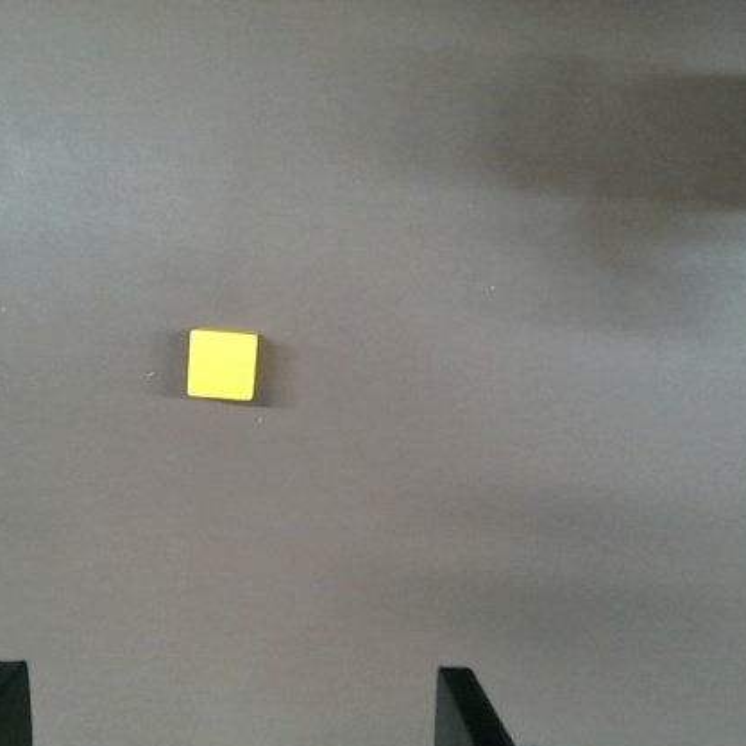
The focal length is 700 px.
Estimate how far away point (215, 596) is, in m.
0.608
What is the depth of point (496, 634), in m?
0.607
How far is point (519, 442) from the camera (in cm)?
57.7
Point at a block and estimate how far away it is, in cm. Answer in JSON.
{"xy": [222, 356], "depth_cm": 52.3}
